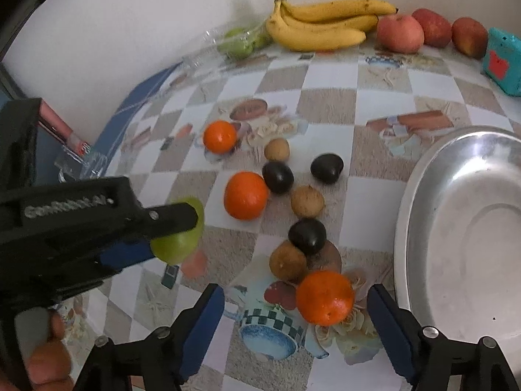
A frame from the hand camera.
Between the small brown fruit seen at (308, 202) and the orange seen at (324, 294), which one is actually smaller? the small brown fruit
Which vertical direction in the image is the small brown fruit seen at (308, 202) from the orange seen at (324, 294)? Answer up or down. up
